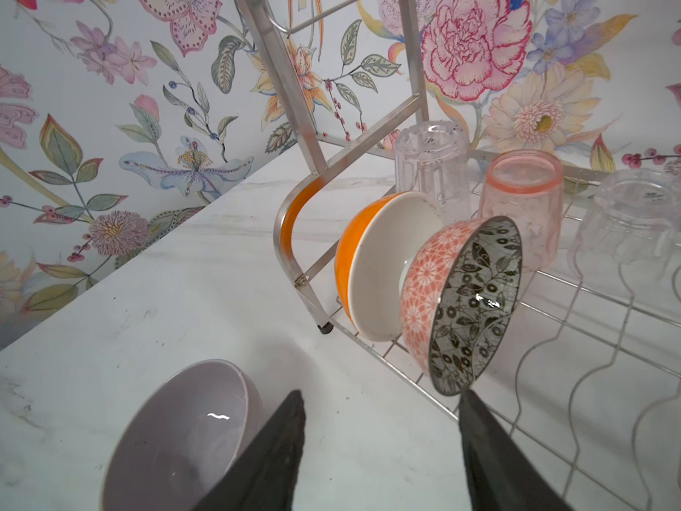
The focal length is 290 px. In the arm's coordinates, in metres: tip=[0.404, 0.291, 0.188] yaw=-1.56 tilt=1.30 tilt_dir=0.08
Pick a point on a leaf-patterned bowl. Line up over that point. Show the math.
Leaf-patterned bowl: at (462, 284)
Spot straight below the gripper: (430, 496)
Offset right in the picture ≈ 0.051 m
Offset up in the picture ≈ 0.122 m
Picture right, in the arm's axes = (cos(yaw), sin(yaw)) = (cos(-1.56), sin(-1.56)) = (0.011, -1.000)
Picture up, in the arm's axes = (-sin(yaw), cos(yaw)) = (1.000, 0.011)
Move = offset right × picture right + offset up × picture up = 0.051 × (0.011, -1.000) + 0.122 × (1.000, 0.011) = (0.123, -0.050) m
Target = tip + move = (0.404, 0.291) + (0.123, -0.050) = (0.527, 0.241) m
Distance to move = √(0.123² + (-0.050)²) = 0.133 m
Lined up before the move (within 0.02 m)? 0.133 ≥ 0.02, so no
